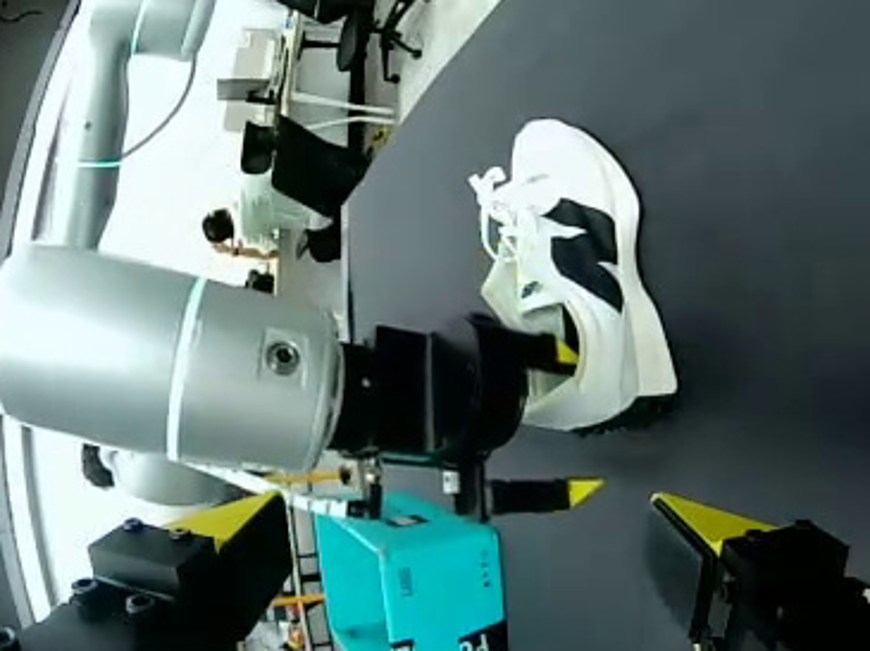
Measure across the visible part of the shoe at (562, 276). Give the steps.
Physical span: about 13.3 cm
Opposite edges: (482, 294), (638, 260)
Span in pixels = sqrt((638 - 482)^2 + (294 - 260)^2) = 160 px
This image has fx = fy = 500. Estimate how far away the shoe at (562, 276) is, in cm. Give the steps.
Distance = focal length * physical span / span in pixels = 500 * 13.3 / 160 = 41.6 cm
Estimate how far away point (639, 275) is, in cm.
40.6
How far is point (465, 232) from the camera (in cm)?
67.8
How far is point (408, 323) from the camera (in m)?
0.856
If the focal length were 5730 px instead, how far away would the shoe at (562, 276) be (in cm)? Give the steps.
Distance = focal length * physical span / span in pixels = 5730 * 13.3 / 160 = 476.3 cm
